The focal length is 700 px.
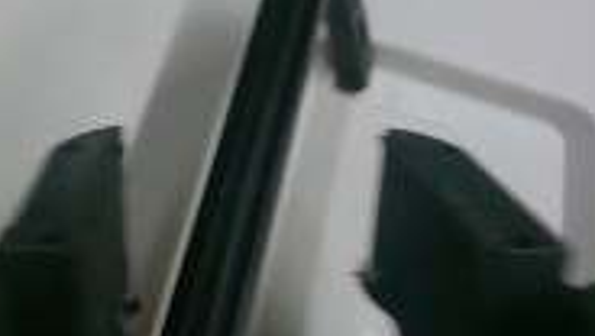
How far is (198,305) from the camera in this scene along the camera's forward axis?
8.2cm

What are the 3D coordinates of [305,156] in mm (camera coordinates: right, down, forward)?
(1, -2, 138)

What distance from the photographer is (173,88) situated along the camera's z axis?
0.144 meters

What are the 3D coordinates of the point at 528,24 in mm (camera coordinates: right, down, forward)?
(54, -35, 178)

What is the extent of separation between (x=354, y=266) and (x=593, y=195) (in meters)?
0.063

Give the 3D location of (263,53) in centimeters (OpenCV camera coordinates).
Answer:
(-0.5, -1.7, 10.3)

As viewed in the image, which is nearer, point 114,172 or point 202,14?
point 114,172

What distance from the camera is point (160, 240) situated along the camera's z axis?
0.380 feet

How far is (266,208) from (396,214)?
1.9cm

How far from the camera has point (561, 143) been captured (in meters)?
0.171

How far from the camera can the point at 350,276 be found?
4.96 inches

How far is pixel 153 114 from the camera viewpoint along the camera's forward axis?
13.8cm

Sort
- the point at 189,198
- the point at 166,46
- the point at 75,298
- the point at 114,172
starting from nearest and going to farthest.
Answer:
the point at 75,298, the point at 114,172, the point at 189,198, the point at 166,46

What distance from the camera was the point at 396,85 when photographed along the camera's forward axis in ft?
0.544

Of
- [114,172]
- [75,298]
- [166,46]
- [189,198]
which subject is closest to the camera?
[75,298]

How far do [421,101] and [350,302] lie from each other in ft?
0.201

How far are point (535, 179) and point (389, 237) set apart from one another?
0.074 meters

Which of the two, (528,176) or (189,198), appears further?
(528,176)

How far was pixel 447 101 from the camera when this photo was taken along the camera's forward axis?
0.168 metres

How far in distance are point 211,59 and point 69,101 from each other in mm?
32

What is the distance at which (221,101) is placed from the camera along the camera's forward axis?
145 millimetres

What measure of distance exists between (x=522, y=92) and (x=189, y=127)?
0.260 feet
